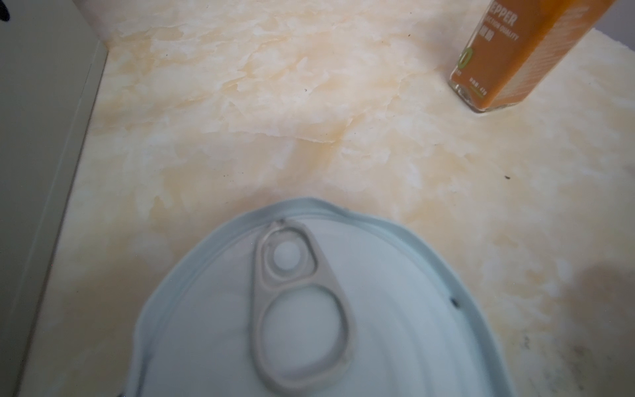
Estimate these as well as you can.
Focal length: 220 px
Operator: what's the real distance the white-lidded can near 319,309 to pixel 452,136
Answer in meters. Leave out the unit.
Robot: 0.141
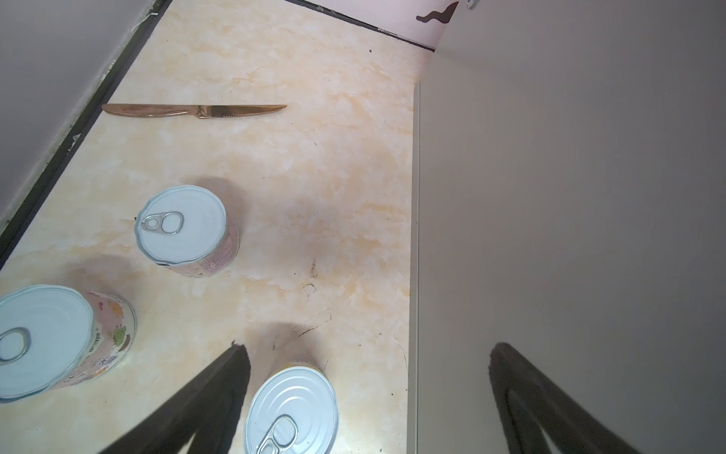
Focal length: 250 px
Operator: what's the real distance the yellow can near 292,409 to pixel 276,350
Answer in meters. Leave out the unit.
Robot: 0.073
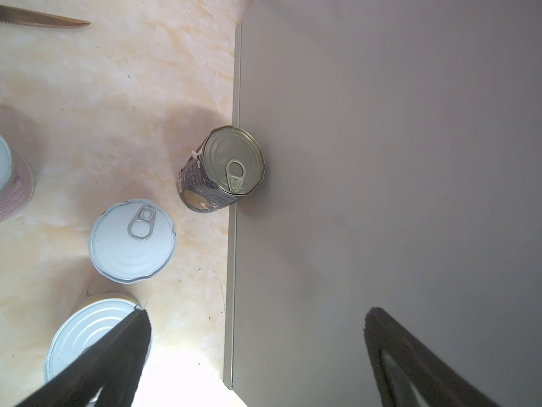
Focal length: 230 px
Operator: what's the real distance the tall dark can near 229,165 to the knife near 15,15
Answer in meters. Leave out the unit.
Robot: 0.287
